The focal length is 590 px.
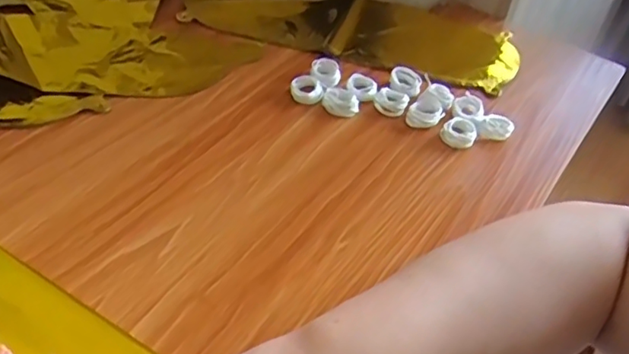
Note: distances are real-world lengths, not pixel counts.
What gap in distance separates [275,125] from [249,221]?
0.360ft

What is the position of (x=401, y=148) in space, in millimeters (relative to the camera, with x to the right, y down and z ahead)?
(73, -24, 491)

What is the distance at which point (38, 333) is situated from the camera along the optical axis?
347 mm

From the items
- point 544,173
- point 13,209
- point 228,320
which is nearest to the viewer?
point 228,320

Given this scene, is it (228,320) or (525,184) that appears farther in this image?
(525,184)

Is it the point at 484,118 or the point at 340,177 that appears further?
the point at 484,118

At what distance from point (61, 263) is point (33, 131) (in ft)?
0.444

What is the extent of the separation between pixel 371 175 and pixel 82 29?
0.329 m

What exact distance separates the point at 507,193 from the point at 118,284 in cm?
31.5

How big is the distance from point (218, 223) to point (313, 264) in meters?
0.075

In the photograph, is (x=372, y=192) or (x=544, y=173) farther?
(x=544, y=173)

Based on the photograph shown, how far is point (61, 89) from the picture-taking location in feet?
1.699

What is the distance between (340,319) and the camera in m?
0.303

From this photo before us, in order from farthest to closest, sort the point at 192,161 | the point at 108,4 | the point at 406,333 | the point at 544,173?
the point at 108,4, the point at 544,173, the point at 192,161, the point at 406,333

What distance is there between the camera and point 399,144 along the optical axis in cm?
49.6

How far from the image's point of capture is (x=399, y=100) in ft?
1.741

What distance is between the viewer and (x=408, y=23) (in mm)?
630

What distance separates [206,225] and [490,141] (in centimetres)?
25.4

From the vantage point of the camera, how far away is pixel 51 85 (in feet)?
1.693

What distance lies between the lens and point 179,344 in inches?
13.81

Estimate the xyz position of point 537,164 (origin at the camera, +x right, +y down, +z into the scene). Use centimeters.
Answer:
(19.4, -1.1, 51.5)

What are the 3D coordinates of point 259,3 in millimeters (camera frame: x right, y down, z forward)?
(-63, -201, 685)

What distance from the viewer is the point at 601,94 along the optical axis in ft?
2.013
